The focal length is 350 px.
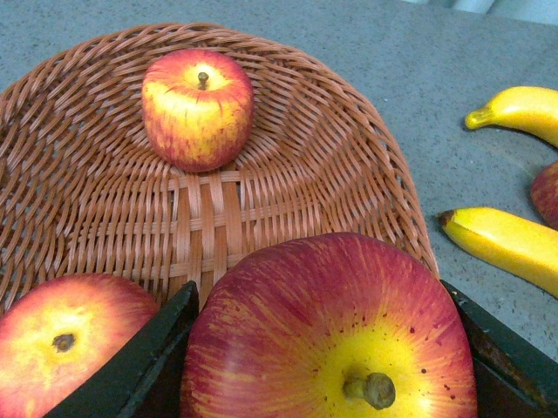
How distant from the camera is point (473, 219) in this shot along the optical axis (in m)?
0.235

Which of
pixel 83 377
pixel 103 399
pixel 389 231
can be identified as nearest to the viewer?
pixel 103 399

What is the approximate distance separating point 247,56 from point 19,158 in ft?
0.490

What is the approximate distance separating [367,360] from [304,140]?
0.641ft

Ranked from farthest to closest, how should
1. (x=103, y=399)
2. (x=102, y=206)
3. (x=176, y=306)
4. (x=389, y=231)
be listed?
(x=102, y=206) > (x=389, y=231) > (x=176, y=306) > (x=103, y=399)

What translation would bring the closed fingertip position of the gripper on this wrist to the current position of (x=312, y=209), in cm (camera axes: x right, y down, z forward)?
(1.4, -2.5, 13.4)

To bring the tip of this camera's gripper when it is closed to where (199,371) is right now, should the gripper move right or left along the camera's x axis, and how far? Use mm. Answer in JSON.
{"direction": "left", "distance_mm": 25}

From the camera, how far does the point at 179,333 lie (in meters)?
0.081

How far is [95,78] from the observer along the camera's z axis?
0.705ft

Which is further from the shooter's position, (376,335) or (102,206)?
(102,206)

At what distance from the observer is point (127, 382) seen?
6.3 cm

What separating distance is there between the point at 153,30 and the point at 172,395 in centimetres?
22.3

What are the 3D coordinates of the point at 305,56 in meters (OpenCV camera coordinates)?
(0.018, -0.106, 0.233)

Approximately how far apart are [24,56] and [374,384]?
0.357 m

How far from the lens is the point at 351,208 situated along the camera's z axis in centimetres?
21.5

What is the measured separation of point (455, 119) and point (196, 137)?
252mm

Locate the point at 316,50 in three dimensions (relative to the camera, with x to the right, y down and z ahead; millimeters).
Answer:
(37, -161, 342)

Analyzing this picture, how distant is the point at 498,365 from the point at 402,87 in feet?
1.040

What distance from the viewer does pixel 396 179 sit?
198mm

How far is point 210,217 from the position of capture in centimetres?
22.3

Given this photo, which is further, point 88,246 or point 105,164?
point 105,164

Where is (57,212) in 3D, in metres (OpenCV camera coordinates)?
(-0.131, -0.001, 0.203)

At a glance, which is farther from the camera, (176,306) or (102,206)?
(102,206)

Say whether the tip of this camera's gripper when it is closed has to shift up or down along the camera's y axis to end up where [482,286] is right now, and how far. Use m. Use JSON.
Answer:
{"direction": "down", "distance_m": 0.030}

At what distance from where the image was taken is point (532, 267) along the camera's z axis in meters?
0.230

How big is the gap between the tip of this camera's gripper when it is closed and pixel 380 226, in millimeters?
108

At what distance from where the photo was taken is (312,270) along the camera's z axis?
7.3 centimetres
